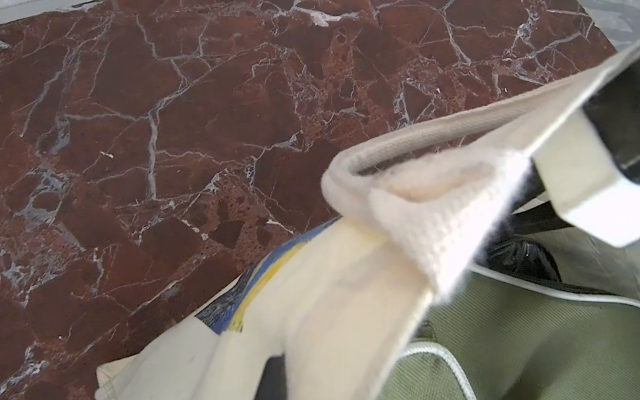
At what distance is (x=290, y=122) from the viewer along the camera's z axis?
0.408m

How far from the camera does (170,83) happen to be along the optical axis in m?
0.377

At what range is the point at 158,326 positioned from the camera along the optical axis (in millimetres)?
322

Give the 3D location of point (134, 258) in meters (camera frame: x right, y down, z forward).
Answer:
(-0.157, 0.045, 0.329)

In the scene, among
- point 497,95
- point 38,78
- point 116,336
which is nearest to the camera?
point 116,336

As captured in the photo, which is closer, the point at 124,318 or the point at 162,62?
the point at 124,318

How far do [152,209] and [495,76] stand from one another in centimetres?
44.3

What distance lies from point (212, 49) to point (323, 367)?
388 millimetres

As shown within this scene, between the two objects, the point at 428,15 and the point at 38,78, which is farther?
the point at 428,15

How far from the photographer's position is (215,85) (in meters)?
0.392

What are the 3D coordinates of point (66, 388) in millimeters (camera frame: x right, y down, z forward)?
(-186, 128, 293)

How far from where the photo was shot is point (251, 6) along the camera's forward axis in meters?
0.431

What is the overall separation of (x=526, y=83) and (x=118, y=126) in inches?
19.64

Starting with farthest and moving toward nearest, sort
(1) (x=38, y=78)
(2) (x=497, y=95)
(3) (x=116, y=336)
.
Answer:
1. (2) (x=497, y=95)
2. (1) (x=38, y=78)
3. (3) (x=116, y=336)

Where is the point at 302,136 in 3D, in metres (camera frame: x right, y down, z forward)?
(-0.020, -0.063, 0.407)

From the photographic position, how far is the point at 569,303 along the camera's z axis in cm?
19.6

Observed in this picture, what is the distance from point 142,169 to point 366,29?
0.305 meters

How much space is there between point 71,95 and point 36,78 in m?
0.034

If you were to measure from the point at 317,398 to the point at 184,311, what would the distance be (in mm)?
283

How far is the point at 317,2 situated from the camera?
0.462 metres

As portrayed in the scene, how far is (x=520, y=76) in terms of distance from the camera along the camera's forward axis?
0.531 metres

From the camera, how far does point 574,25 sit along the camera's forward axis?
602 mm

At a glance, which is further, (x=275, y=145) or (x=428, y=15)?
(x=428, y=15)
